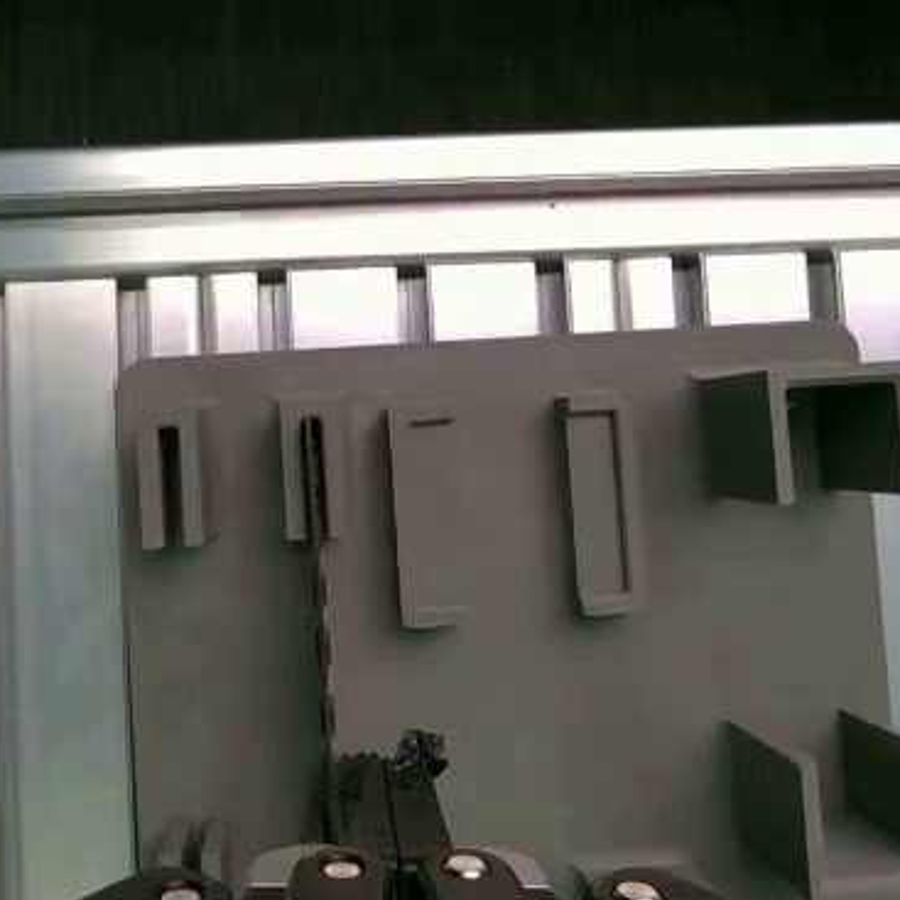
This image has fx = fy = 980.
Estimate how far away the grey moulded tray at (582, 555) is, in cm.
27.0
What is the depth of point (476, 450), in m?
0.27
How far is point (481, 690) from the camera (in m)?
0.26
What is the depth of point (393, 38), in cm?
110.5
